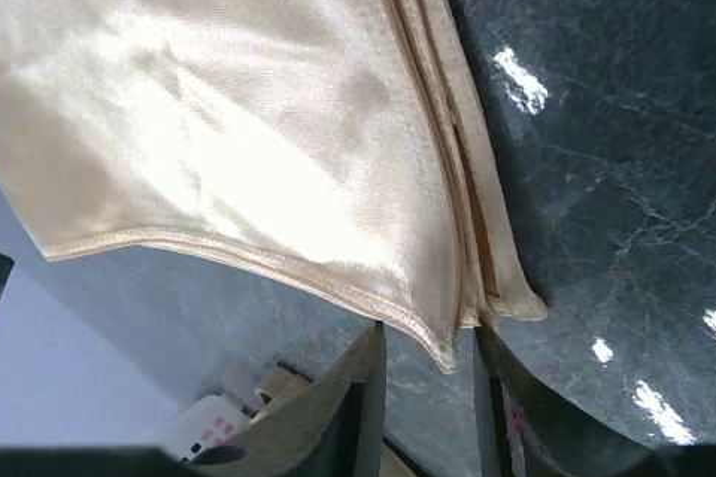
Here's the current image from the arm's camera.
the cloth at <223, 79> left or right of hand	Left
forward distance from the jaw tips along the gripper's pointing direction to the cloth at <223, 79>	4.8 cm
